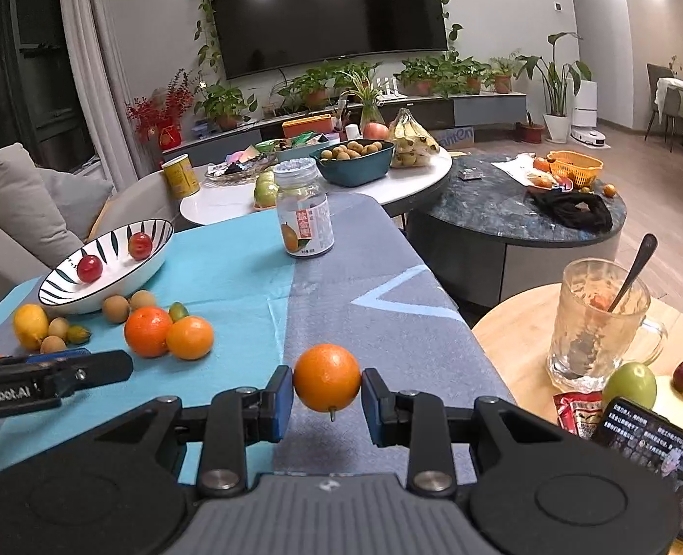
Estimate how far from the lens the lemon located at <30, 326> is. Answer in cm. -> 25.3 cm
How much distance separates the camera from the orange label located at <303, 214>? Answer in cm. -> 31.5 cm
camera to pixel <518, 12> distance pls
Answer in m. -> 2.196 m
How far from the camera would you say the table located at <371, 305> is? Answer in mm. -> 266 mm
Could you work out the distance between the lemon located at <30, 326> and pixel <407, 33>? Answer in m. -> 2.818 m
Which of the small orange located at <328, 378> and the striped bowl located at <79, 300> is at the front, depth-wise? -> the small orange
